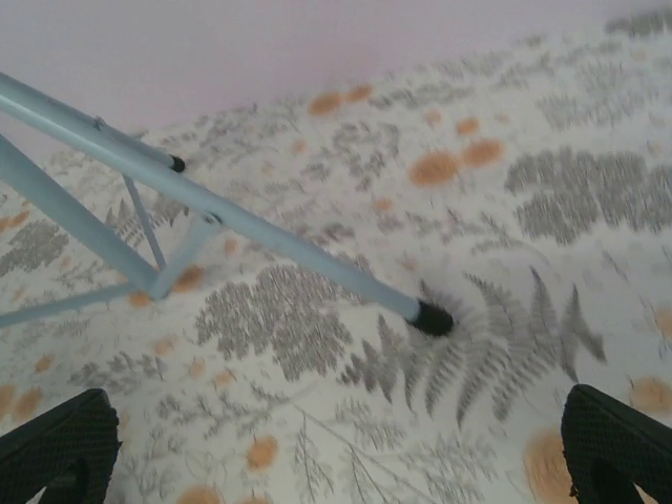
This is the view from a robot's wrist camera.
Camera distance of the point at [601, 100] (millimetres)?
Approximately 353 mm
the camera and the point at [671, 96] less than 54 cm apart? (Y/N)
Y
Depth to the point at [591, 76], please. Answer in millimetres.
Approximately 373 mm
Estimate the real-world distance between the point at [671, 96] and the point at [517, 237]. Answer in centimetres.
Approximately 16 cm
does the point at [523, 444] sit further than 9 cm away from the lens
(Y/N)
Y
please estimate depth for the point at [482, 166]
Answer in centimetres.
Approximately 36 cm
